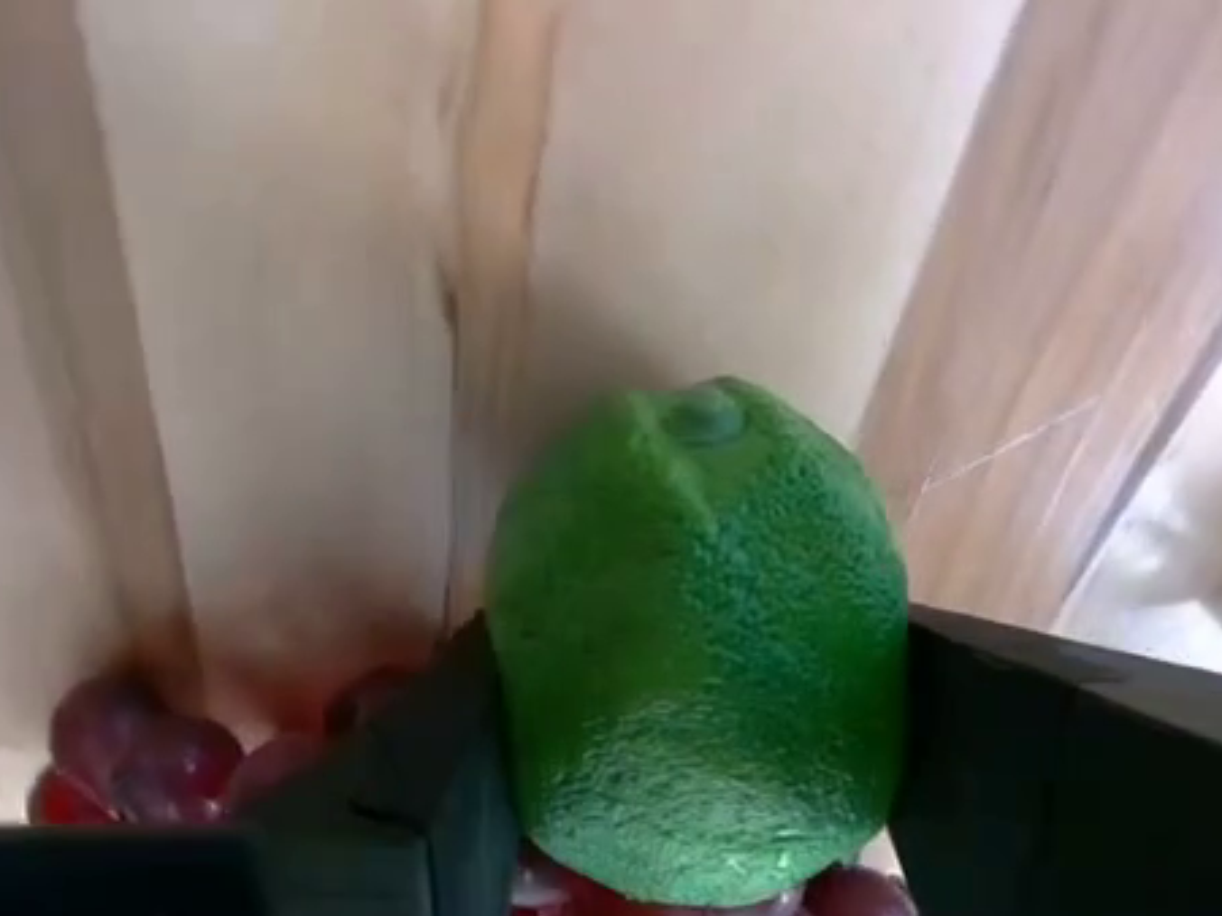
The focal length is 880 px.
width of the green fruit located at 700,578, in cm?
Answer: 4.0 cm or so.
